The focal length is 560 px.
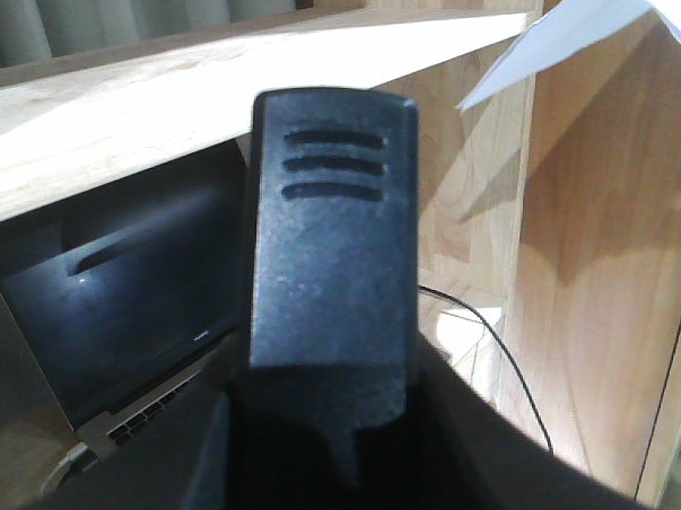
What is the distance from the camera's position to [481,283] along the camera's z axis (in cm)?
72.0

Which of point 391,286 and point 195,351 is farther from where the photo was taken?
point 195,351

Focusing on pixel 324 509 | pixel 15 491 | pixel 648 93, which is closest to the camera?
pixel 324 509

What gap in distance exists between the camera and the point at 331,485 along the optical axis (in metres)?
0.09

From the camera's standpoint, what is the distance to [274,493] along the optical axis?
65mm

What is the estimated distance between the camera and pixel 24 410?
592 millimetres

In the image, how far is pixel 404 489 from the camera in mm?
67

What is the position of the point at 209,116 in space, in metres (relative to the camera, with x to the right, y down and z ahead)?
(-0.070, -0.074, 0.292)

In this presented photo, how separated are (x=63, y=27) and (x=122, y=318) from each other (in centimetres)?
32.0

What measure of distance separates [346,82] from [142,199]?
29.9 cm

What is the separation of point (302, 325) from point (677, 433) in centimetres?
83.8

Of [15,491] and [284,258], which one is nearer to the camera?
[284,258]

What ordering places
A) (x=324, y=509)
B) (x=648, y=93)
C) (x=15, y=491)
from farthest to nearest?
(x=648, y=93) → (x=15, y=491) → (x=324, y=509)

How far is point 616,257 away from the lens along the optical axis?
2.293 ft

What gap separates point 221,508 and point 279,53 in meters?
0.41

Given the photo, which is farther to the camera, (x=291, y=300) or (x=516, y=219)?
(x=516, y=219)

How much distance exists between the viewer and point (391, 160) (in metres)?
0.10

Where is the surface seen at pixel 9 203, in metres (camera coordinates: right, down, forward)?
(-0.140, -0.022, 0.233)

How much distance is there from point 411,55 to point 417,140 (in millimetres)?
331

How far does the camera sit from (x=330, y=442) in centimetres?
8.7

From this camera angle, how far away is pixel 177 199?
58.7cm

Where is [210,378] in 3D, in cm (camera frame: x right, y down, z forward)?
(-2.1, 2.0, 9.2)
